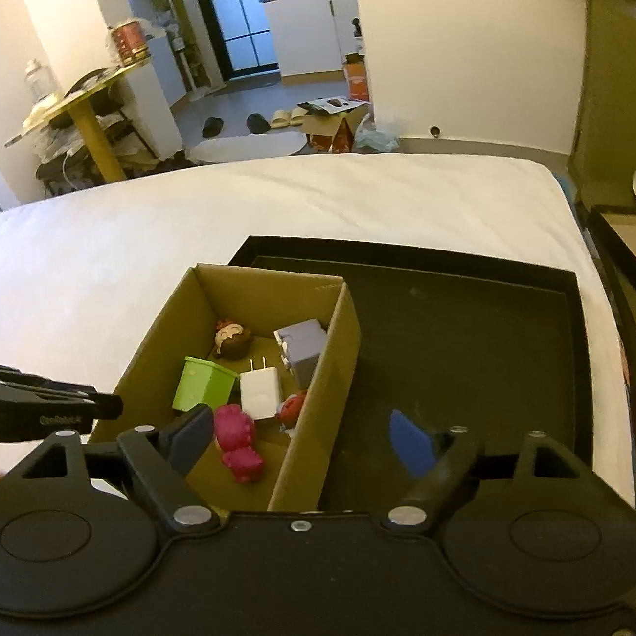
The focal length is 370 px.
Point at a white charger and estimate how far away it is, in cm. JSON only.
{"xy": [259, 385], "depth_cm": 32.2}
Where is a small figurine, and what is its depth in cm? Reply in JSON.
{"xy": [232, 338], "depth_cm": 35.3}
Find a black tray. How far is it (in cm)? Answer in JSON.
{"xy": [479, 343], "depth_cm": 33.7}
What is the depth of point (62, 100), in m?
0.81
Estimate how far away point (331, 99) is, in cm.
143.3
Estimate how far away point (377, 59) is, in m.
1.14
